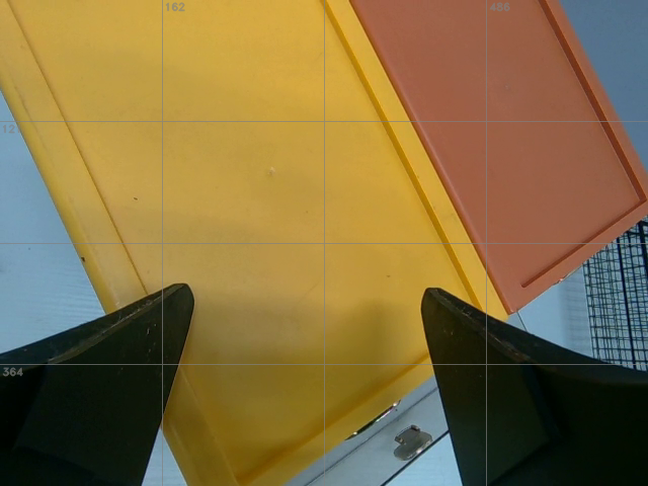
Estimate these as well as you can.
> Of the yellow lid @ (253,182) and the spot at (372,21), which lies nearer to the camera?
the yellow lid @ (253,182)
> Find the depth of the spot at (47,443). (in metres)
0.073 metres
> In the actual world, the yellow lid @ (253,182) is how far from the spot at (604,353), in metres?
0.568 metres
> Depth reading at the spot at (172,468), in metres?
0.337 metres
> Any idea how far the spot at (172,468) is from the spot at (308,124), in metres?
0.316 metres
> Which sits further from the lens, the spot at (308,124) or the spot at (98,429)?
the spot at (308,124)
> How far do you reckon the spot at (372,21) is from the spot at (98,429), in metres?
0.210 metres
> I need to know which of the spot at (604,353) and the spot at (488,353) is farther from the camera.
the spot at (604,353)
